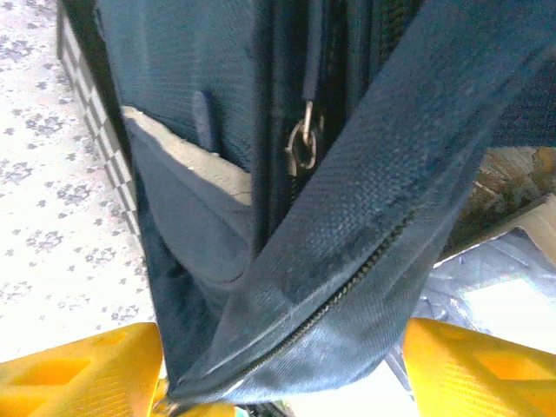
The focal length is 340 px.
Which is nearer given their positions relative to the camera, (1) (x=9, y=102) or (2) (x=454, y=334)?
(2) (x=454, y=334)

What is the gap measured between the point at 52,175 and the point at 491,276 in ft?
2.04

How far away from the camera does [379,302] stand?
8.2cm

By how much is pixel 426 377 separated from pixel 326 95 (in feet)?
0.23

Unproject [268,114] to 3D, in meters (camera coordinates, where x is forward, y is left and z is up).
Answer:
(0.077, 0.002, 0.021)

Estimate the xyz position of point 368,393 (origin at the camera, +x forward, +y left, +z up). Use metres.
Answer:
(0.245, -0.065, -0.135)

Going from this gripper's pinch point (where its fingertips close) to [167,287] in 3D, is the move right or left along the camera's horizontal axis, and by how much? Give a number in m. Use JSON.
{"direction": "left", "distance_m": 0.070}

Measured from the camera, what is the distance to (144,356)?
8.4cm

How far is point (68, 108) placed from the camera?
0.56 metres

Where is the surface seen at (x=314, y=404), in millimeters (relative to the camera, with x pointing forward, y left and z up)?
(332, -34, -194)

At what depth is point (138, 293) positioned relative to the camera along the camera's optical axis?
2.071 ft

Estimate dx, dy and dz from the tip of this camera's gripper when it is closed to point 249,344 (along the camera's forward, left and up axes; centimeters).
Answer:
(-1.2, 0.8, 0.3)

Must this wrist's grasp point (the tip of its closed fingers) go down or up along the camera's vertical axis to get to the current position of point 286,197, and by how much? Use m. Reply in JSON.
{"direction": "up", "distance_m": 0.038}

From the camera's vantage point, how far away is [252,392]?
0.10 m

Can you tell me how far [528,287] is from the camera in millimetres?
118

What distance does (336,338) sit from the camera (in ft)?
0.29

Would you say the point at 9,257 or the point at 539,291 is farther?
the point at 9,257

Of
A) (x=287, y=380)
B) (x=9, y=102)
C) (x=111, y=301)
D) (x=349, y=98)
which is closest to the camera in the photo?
(x=349, y=98)

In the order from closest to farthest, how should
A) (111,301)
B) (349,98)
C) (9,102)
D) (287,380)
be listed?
(349,98), (287,380), (9,102), (111,301)

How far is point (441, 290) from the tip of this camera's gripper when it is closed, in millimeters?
91

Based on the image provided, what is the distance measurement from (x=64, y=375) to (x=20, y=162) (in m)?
0.58

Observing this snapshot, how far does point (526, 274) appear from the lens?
0.12m

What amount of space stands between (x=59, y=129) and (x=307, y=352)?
24.12 inches

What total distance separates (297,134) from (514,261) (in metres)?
0.09

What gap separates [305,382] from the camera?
0.10 m

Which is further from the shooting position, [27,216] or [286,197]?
[27,216]

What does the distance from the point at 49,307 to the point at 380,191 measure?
2.145 ft
